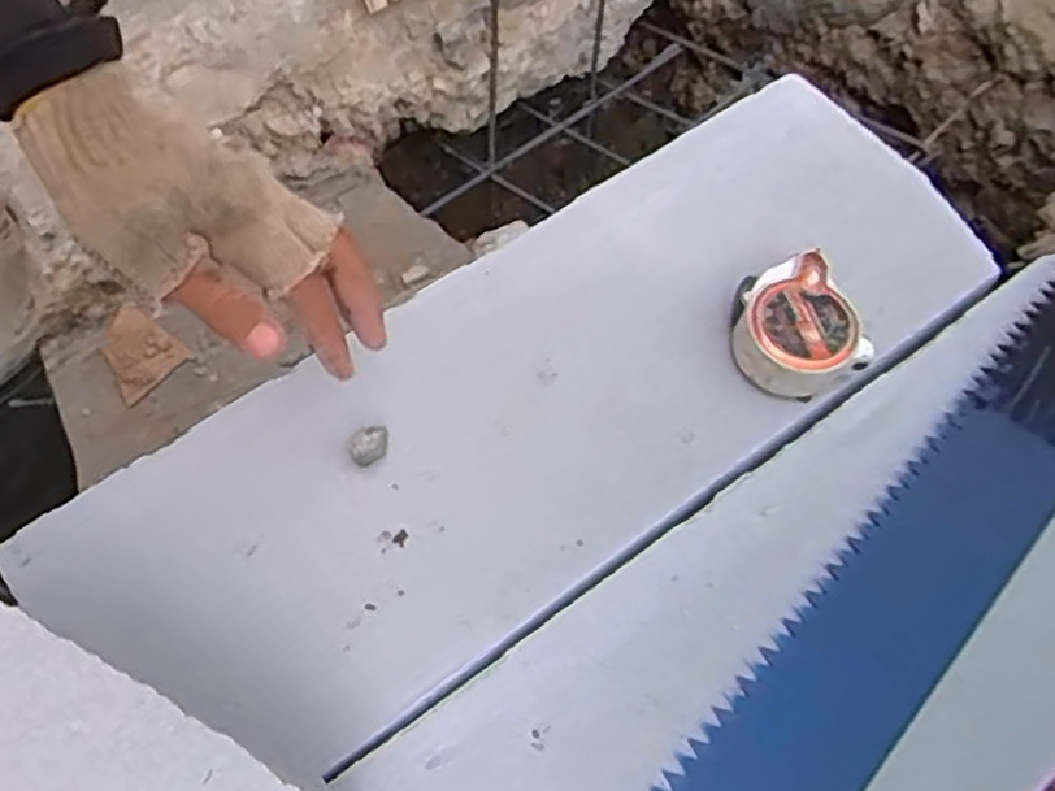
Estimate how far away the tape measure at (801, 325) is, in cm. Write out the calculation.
Edge pixels: (763, 271), (826, 394)
True span: about 7.8 cm
Span in the image = sqrt((826 - 763)^2 + (394 - 271)^2) = 138 px
Focal length: about 880 px
Distance from the camera = focal length * true span / span in the image = 880 * 7.8 / 138 = 49.7 cm
